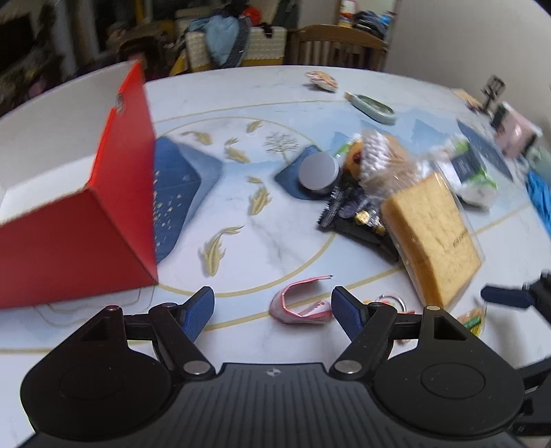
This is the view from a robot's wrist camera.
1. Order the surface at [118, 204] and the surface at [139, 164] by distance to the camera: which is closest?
surface at [118, 204]
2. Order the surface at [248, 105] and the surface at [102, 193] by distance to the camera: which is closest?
surface at [102, 193]
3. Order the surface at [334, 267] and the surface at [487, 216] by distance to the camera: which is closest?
surface at [334, 267]
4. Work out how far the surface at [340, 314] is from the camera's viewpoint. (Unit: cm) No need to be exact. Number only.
14
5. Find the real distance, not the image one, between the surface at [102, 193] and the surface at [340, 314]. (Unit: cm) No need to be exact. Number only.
14
